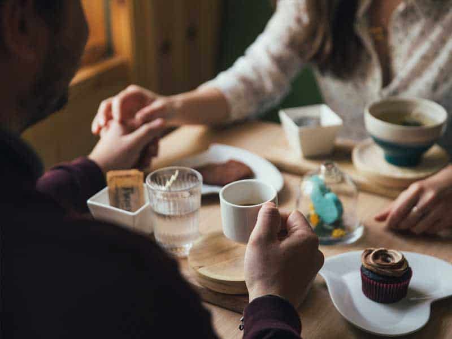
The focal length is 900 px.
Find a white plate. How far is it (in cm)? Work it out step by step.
Location: (239, 156)
Edges: (173, 164), (280, 173)
Span in the image = √((280 - 173)² + (173 - 164)²) = 107 px
Physical span ≈ 16.4 cm
Depth = focal length × physical span / span in the image = 900 × 16.4 / 107 = 137.9 cm
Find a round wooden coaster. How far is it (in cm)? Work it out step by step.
Location: (393, 173)
Edges: (353, 164), (446, 165)
Span in the image = √((446 - 353)² + (165 - 164)²) = 93 px
Physical span ≈ 13.8 cm
Depth = focal length × physical span / span in the image = 900 × 13.8 / 93 = 133.5 cm
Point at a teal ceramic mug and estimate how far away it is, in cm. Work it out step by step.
Location: (405, 127)
Edges: (365, 127), (444, 127)
Span in the image = 444 - 365 = 79 px
Physical span ≈ 11.7 cm
Depth = focal length × physical span / span in the image = 900 × 11.7 / 79 = 133.3 cm
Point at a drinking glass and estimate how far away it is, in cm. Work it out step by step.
Location: (175, 207)
Edges: (173, 166), (177, 256)
Span in the image = √((177 - 173)² + (256 - 166)²) = 90 px
Physical span ≈ 11.7 cm
Depth = focal length × physical span / span in the image = 900 × 11.7 / 90 = 117.0 cm
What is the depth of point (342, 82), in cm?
162.9
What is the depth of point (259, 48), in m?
1.553
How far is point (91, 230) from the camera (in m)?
0.852
